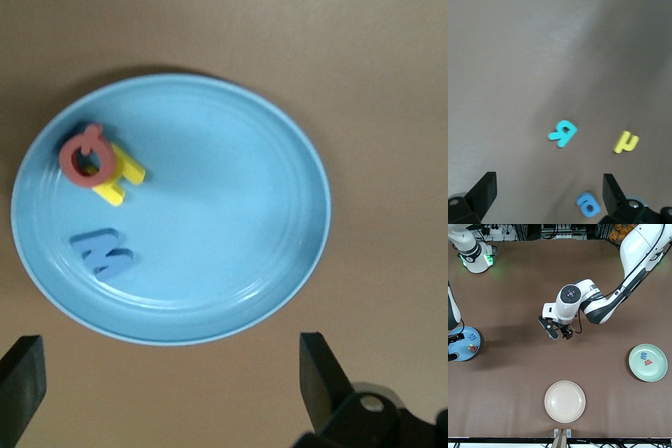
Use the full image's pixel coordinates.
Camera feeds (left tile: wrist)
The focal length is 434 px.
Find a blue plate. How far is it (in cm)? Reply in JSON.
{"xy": [210, 282], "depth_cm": 31.5}
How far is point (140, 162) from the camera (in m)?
0.269
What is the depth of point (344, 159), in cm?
28.3
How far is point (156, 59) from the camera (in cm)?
24.5
